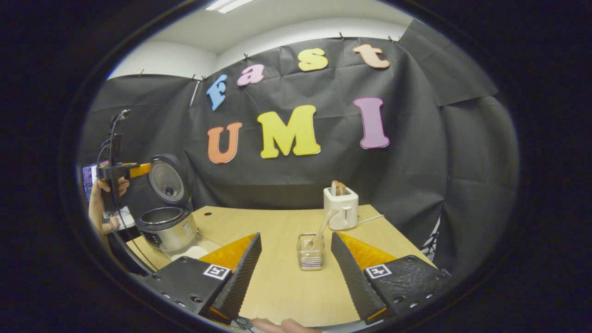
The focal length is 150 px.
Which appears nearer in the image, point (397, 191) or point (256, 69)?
point (397, 191)

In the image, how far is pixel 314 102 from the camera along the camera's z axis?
0.73 m

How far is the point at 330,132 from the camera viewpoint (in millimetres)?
723

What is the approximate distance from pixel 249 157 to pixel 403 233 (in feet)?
3.47

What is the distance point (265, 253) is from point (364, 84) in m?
1.02

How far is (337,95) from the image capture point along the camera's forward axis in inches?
26.62

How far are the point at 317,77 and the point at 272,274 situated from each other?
107.0cm

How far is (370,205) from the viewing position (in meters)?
0.79

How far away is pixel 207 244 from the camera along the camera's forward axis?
492 mm

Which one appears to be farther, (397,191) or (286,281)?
(397,191)

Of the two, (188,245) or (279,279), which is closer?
(279,279)

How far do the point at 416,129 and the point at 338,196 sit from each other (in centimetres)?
60.9

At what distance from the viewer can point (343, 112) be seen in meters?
0.68

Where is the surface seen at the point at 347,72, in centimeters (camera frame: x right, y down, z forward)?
(30.7, -71.0, 62.9)

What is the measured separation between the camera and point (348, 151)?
2.324 feet

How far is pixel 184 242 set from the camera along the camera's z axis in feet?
1.34

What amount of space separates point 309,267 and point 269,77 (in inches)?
46.22

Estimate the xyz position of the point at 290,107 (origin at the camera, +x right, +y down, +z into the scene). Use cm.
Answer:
(-1.9, -47.2, 77.2)

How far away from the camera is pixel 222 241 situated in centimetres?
53.3

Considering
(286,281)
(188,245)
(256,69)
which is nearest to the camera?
(286,281)

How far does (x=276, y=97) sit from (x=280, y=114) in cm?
14.2

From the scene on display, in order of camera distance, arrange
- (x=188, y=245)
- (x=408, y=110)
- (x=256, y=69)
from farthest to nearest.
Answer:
1. (x=256, y=69)
2. (x=408, y=110)
3. (x=188, y=245)

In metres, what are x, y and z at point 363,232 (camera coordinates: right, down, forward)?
(0.278, 0.235, 0.530)
